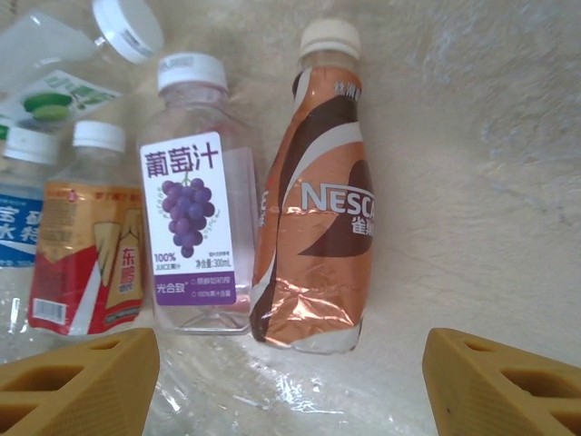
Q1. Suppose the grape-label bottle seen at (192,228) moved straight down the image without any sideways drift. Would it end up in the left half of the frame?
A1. yes

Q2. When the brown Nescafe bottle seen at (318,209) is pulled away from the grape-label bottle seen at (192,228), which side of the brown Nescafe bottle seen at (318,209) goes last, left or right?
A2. left

